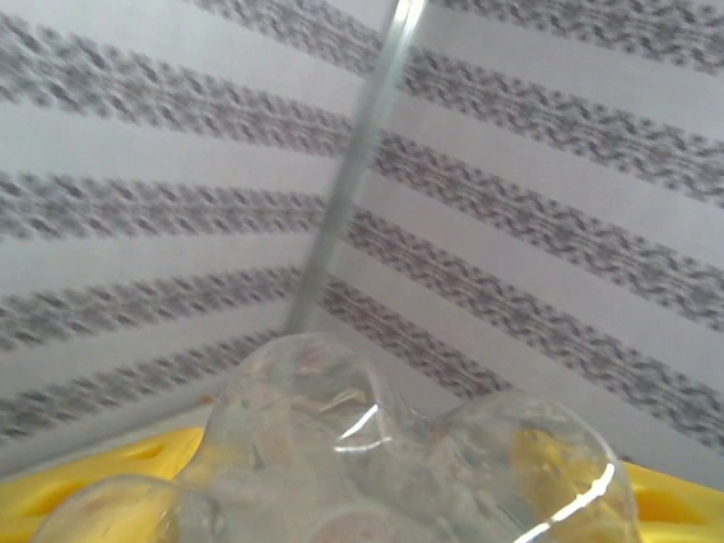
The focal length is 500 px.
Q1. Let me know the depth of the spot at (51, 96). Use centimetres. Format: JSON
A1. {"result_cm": 45.5}

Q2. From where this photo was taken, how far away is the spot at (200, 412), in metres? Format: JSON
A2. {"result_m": 0.815}

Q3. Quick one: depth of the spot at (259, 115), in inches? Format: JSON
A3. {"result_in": 26.1}

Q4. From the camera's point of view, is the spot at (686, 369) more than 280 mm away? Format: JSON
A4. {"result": true}

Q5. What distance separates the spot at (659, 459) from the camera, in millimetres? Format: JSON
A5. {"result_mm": 652}

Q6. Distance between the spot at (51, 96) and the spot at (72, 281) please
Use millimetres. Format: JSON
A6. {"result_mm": 207}

